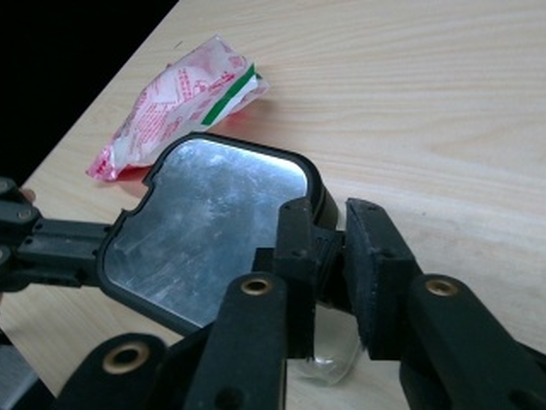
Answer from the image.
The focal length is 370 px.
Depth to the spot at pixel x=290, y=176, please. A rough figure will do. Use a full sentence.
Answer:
From where the picture was taken, the spot at pixel x=290, y=176 is about 125 mm away.
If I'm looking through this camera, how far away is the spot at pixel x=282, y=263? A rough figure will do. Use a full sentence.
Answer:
The z-distance from the camera to the spot at pixel x=282, y=263 is 72 mm.
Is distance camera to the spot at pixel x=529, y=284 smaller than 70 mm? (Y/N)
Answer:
N
